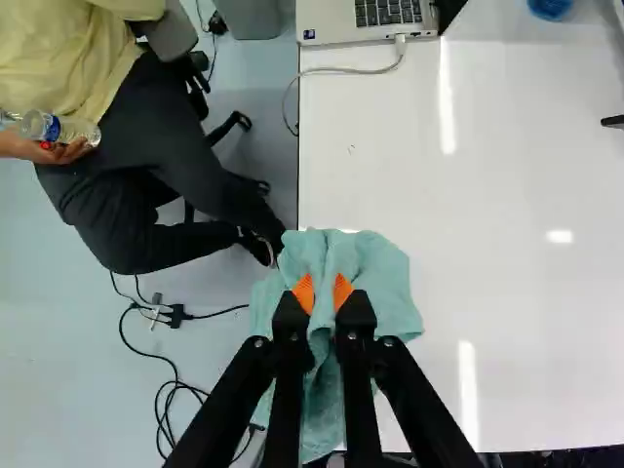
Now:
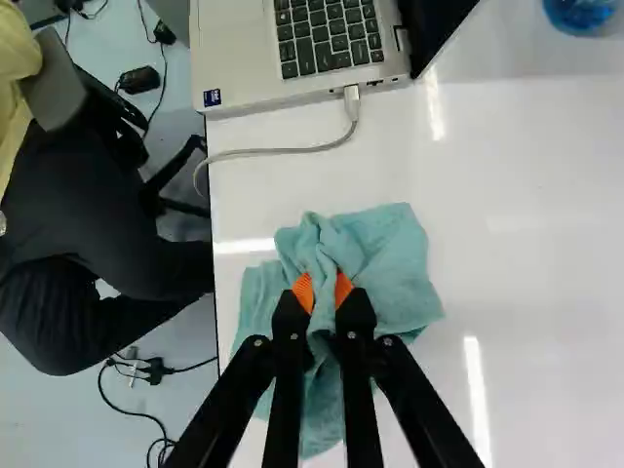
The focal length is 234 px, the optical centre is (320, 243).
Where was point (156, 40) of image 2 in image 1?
[209, 30]
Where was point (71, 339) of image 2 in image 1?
[136, 242]
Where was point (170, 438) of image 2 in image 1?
[181, 380]
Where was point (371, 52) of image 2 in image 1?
[414, 16]
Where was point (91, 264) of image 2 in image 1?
[169, 177]
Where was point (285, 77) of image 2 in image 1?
[358, 26]
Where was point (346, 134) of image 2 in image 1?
[395, 62]
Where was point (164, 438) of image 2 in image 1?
[175, 380]
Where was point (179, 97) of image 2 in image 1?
[225, 80]
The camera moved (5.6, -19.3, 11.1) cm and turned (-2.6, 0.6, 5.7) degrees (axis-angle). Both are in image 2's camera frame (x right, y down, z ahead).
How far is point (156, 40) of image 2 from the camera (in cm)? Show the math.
In image 1: (209, 30)
Lens distortion: too large to triangulate
Depth by eye: about 116.8 cm
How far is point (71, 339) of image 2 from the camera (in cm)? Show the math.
In image 1: (136, 242)
Lens distortion: too large to triangulate
Depth by eye: about 49.9 cm
